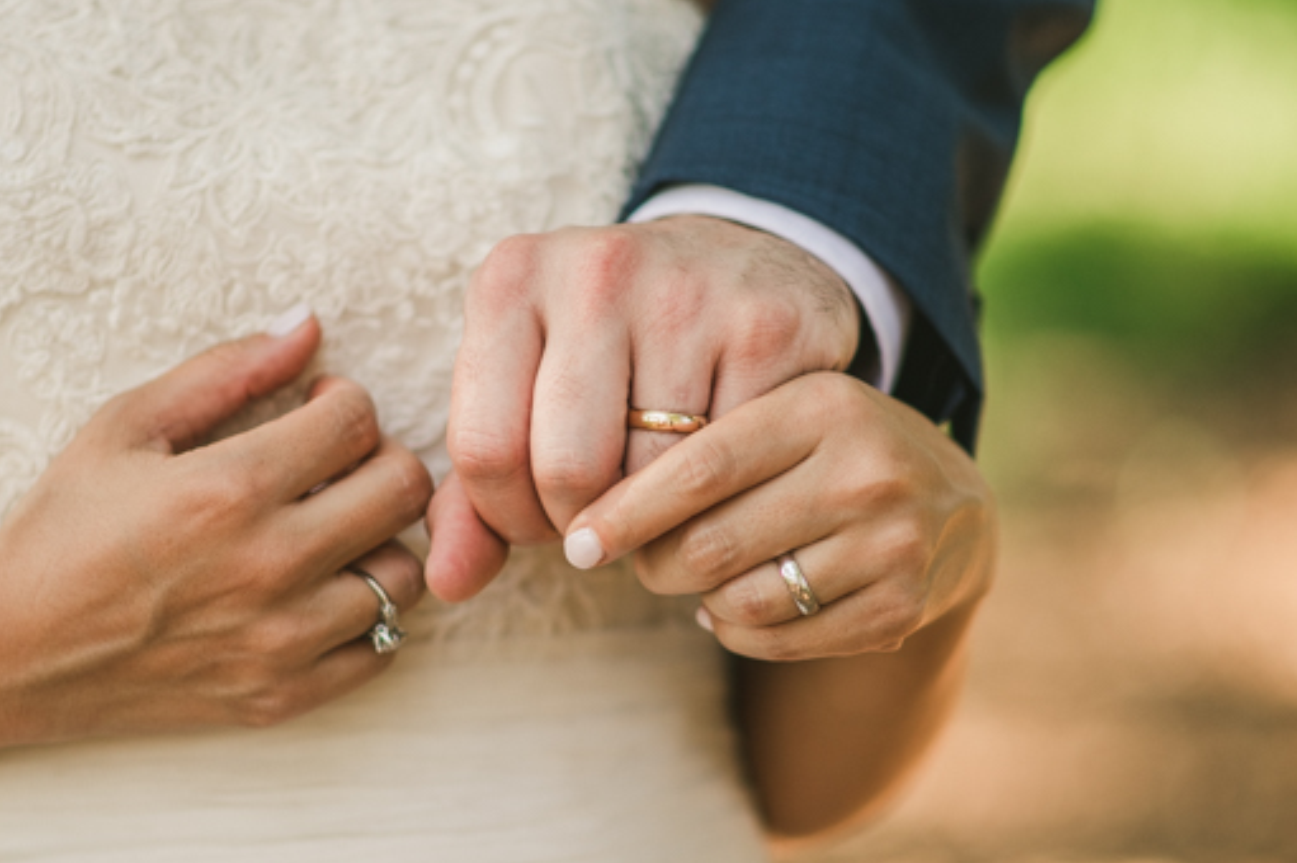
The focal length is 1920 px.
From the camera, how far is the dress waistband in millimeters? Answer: Along the camera's viewing axis, the dress waistband is 540 mm out.
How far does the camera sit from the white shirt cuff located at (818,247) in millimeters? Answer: The white shirt cuff located at (818,247) appears at a camera distance of 536 mm.
